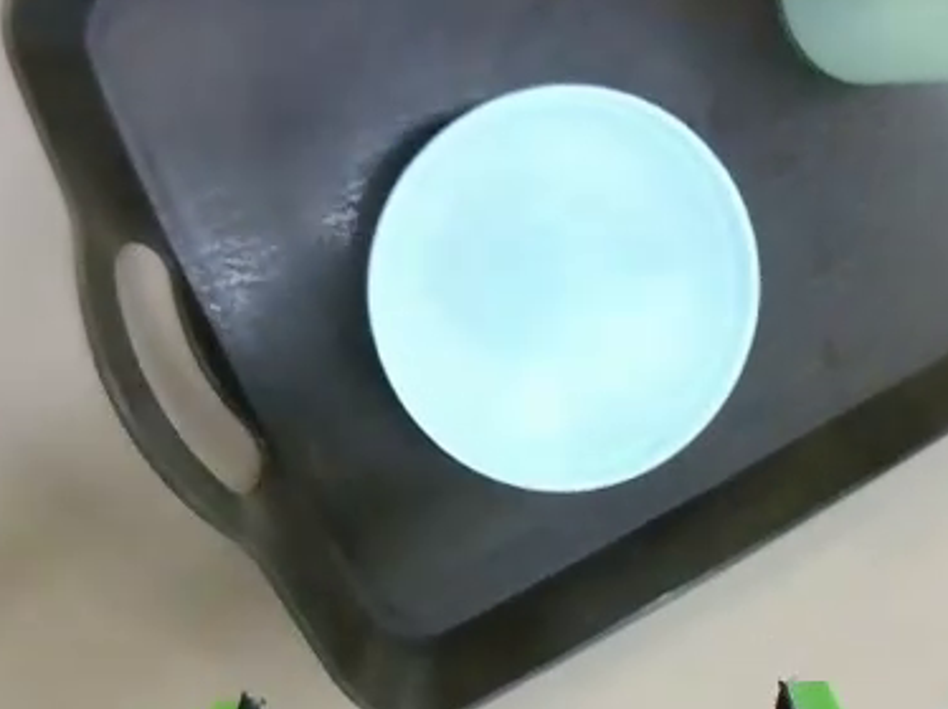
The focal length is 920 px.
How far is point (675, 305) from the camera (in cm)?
26.2
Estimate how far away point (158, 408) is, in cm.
24.7
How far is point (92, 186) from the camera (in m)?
0.234
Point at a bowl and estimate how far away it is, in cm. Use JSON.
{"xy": [561, 287], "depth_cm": 24.9}
